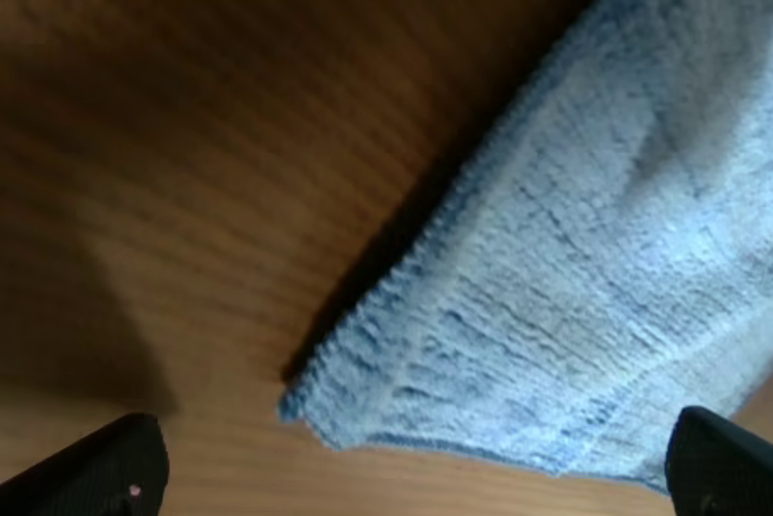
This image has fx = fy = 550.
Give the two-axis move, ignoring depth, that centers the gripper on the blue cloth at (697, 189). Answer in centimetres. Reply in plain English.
You point straight at the blue cloth after moving 7.5 cm to the right and 2.3 cm up.
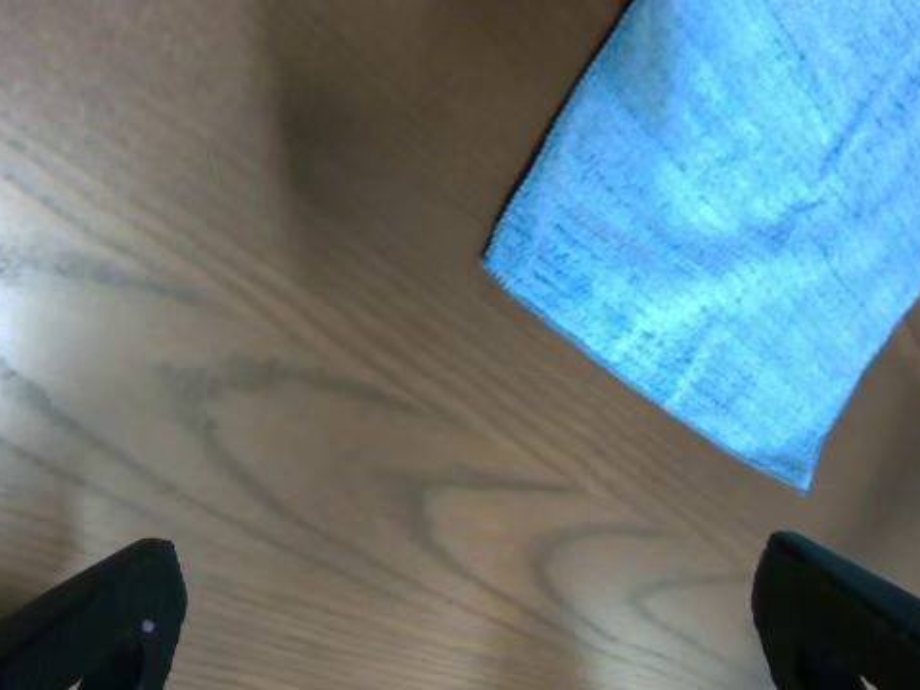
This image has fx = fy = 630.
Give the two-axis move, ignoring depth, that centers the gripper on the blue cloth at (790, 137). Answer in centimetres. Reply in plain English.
You point straight at the blue cloth after moving 17.2 cm to the right and 2.9 cm up.
